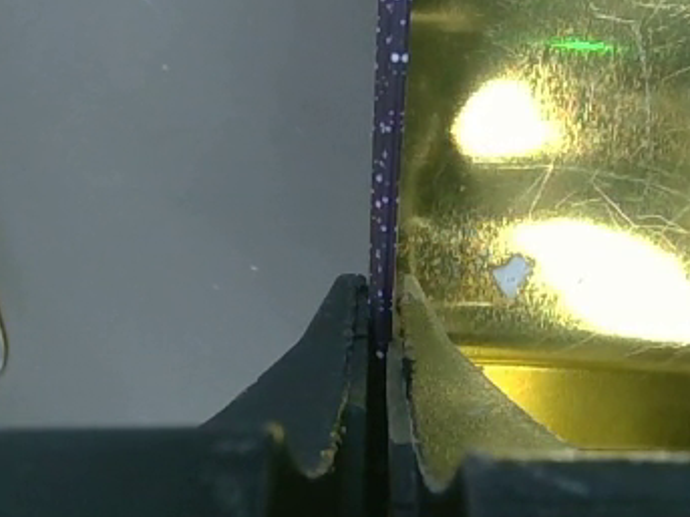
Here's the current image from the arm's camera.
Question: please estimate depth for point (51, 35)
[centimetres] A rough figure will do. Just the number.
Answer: 27

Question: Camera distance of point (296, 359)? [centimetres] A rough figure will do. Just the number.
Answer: 10

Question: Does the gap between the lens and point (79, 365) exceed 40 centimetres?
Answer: Nope

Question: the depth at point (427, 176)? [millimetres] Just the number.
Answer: 168

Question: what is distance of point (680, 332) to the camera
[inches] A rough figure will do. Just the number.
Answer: 7

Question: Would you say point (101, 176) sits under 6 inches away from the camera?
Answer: Nope

